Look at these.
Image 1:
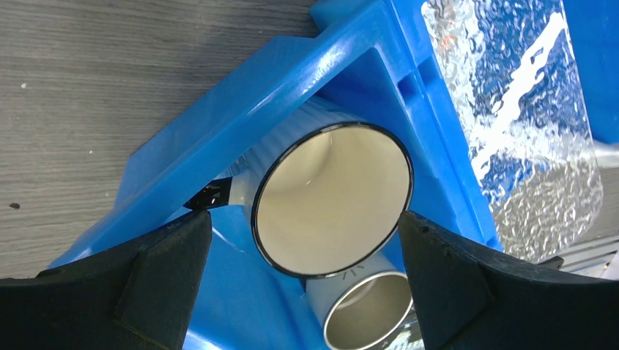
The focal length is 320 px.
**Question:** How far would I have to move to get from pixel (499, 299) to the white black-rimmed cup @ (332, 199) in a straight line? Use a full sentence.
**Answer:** Pixel (499, 299) and the white black-rimmed cup @ (332, 199) sit about 0.138 metres from each other.

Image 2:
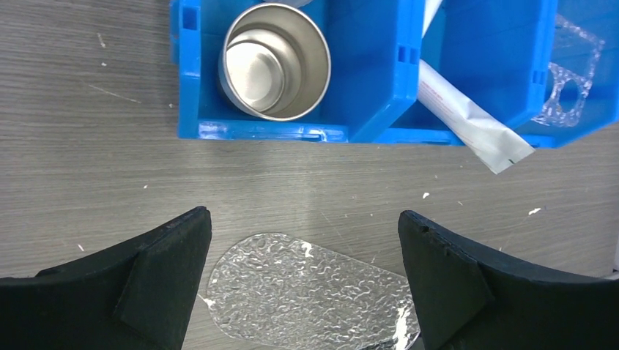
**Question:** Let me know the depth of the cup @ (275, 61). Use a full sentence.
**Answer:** The camera is separated from the cup @ (275, 61) by 0.288 metres.

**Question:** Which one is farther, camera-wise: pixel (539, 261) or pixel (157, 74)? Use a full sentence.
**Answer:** As for pixel (539, 261) and pixel (157, 74), the farther away is pixel (539, 261).

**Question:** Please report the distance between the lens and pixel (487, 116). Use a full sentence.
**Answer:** In camera coordinates, pixel (487, 116) has a depth of 0.305 metres.

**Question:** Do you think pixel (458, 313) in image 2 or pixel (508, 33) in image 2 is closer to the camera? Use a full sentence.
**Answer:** Of the two, pixel (458, 313) in image 2 and pixel (508, 33) in image 2, the one nearest the camera is pixel (458, 313) in image 2.

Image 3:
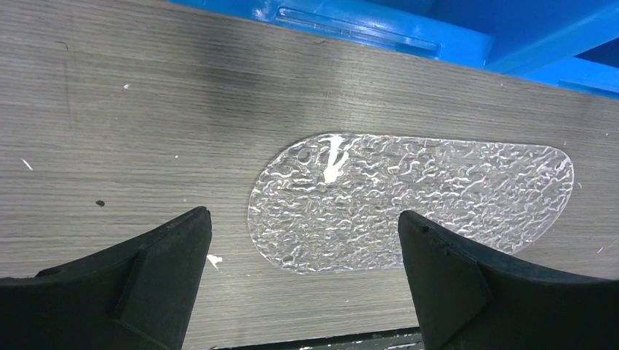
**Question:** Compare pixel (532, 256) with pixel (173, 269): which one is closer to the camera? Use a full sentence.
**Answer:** Between pixel (173, 269) and pixel (532, 256), the nearer to the camera turns out to be pixel (173, 269).

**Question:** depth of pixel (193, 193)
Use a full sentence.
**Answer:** Looking through the camera, pixel (193, 193) is about 0.201 metres away.

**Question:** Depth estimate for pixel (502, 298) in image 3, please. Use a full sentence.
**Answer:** Pixel (502, 298) in image 3 appears at a camera distance of 0.069 metres.

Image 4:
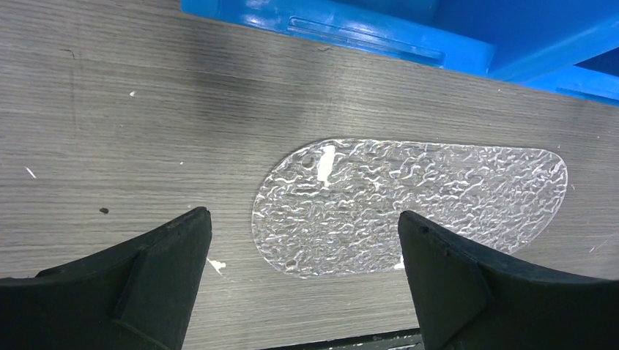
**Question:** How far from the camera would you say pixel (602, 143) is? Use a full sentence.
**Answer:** Along the camera's viewing axis, pixel (602, 143) is 0.289 metres out.

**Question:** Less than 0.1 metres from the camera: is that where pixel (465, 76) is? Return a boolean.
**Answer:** False

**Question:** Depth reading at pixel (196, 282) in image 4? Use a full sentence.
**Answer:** The estimated depth of pixel (196, 282) in image 4 from the camera is 0.130 metres.

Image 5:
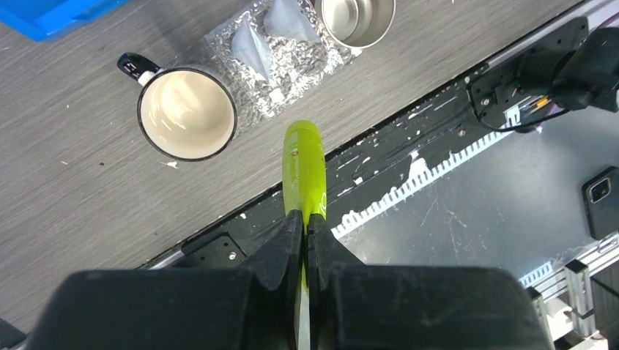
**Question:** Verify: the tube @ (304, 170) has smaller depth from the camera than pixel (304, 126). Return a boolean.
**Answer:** True

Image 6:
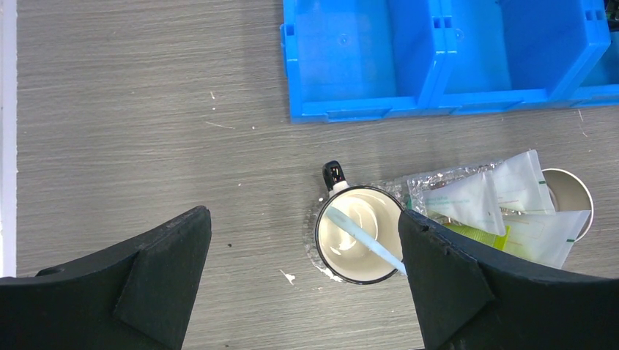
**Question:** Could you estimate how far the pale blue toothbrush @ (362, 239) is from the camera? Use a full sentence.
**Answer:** The depth at the pale blue toothbrush @ (362, 239) is 0.286 metres.

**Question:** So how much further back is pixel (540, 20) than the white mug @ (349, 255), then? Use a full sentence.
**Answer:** The camera's distance to pixel (540, 20) is greater than its distance to the white mug @ (349, 255) by 0.069 metres.

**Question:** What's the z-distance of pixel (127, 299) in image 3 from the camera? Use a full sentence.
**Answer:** The estimated depth of pixel (127, 299) in image 3 from the camera is 0.080 metres.

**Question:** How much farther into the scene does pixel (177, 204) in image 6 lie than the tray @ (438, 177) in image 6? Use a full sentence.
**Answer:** Pixel (177, 204) in image 6 is more remote from the camera than the tray @ (438, 177) in image 6 by 0.075 metres.

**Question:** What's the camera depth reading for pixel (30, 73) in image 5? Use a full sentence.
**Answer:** The range from the camera to pixel (30, 73) in image 5 is 0.336 metres.

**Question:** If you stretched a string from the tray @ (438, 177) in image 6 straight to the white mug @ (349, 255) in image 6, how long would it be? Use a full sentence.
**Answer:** The distance of the tray @ (438, 177) in image 6 from the white mug @ (349, 255) in image 6 is about 0.114 metres.

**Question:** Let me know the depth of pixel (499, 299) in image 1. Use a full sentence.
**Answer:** The estimated depth of pixel (499, 299) in image 1 from the camera is 0.070 metres.

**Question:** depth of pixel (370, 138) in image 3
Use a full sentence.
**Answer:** The camera is separated from pixel (370, 138) in image 3 by 0.216 metres.

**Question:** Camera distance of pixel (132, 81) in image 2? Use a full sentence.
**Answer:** The picture puts pixel (132, 81) in image 2 at a depth of 0.256 metres.

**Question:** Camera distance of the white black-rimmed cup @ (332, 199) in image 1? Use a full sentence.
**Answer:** The white black-rimmed cup @ (332, 199) in image 1 has a depth from the camera of 0.204 metres.

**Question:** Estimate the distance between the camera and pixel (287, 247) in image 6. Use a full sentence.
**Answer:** Measured from the camera, pixel (287, 247) in image 6 is 0.381 metres away.

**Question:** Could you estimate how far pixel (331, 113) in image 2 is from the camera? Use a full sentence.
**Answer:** The camera's distance to pixel (331, 113) in image 2 comes out to 0.305 metres.

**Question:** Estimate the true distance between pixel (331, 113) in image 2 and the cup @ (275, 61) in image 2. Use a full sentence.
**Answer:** Between pixel (331, 113) in image 2 and the cup @ (275, 61) in image 2, the distance is 0.070 metres.

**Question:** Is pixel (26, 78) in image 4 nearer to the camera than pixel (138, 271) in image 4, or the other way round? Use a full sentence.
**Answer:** Between pixel (26, 78) in image 4 and pixel (138, 271) in image 4, the nearer to the camera turns out to be pixel (138, 271) in image 4.

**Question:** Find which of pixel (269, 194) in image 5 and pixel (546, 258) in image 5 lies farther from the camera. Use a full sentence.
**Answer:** Ranking pixel (269, 194) in image 5 and pixel (546, 258) in image 5 by depth, the farther comes out as pixel (546, 258) in image 5.

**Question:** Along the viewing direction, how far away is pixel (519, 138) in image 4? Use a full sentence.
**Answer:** Pixel (519, 138) in image 4 lies at roughly 0.258 metres from the camera.

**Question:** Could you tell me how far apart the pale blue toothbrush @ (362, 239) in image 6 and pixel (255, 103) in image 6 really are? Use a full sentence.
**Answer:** The distance of the pale blue toothbrush @ (362, 239) in image 6 from pixel (255, 103) in image 6 is about 0.221 metres.

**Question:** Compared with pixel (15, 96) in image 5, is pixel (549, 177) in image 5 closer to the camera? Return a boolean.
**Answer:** False

